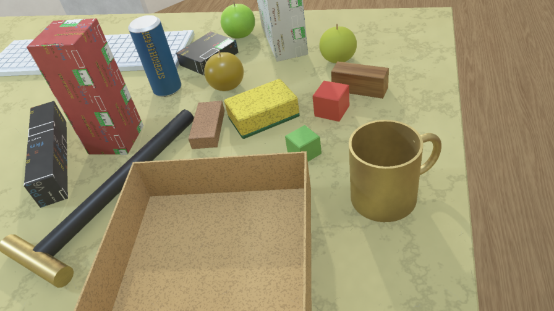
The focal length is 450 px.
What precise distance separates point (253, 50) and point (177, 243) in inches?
18.08

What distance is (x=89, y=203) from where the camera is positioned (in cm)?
60.7

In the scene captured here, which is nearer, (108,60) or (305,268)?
(305,268)

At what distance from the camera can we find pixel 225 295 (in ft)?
1.65

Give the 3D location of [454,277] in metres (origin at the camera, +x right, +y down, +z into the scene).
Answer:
(0.189, 0.131, 0.486)

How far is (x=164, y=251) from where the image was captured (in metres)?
0.56

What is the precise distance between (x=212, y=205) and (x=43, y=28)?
2.579 ft

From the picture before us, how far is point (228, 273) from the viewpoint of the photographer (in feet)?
1.72

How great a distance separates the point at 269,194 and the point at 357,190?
123mm

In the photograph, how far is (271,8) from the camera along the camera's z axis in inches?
30.56

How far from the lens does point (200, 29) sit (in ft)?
3.23

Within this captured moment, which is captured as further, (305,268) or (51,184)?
(51,184)

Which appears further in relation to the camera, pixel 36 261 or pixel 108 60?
pixel 108 60

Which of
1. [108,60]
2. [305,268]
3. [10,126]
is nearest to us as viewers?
[305,268]

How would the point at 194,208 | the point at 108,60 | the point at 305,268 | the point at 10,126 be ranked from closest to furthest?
the point at 305,268, the point at 194,208, the point at 108,60, the point at 10,126

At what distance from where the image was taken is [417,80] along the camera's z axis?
0.75 meters

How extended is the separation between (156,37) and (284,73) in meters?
0.23

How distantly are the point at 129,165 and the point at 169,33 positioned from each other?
406mm

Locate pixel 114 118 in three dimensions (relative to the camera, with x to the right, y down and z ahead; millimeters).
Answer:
(-240, -55, 671)

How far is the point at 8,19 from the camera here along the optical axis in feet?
3.83

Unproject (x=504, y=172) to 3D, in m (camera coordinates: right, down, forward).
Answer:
(0.828, 0.062, 1.652)

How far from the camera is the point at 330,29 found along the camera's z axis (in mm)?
788

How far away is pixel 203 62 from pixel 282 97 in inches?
8.31
